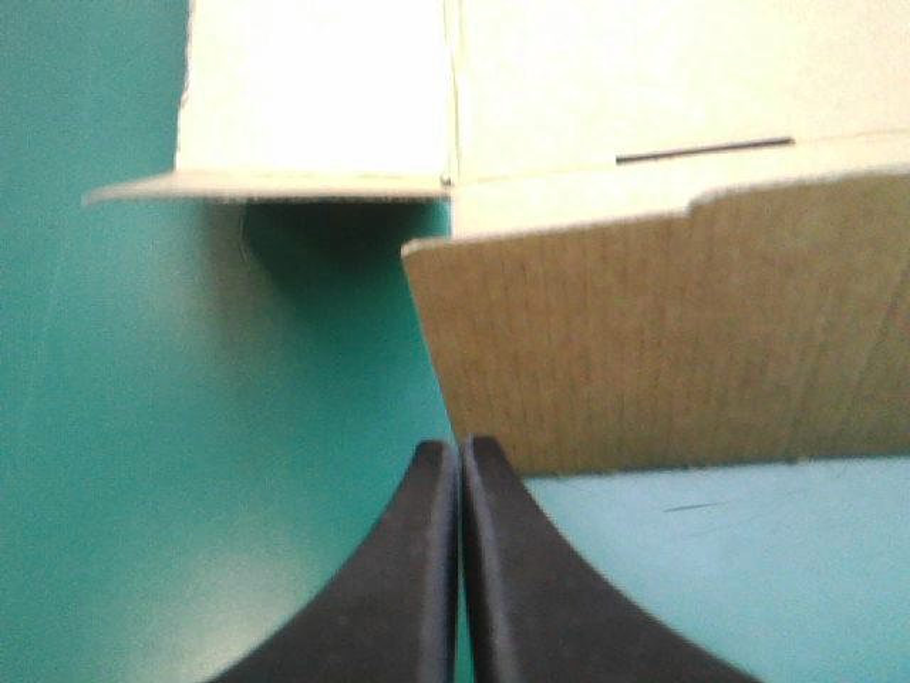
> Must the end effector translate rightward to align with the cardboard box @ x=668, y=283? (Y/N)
Y
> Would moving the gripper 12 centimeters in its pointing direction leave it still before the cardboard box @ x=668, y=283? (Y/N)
N
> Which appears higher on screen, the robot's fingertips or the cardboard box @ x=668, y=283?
the cardboard box @ x=668, y=283
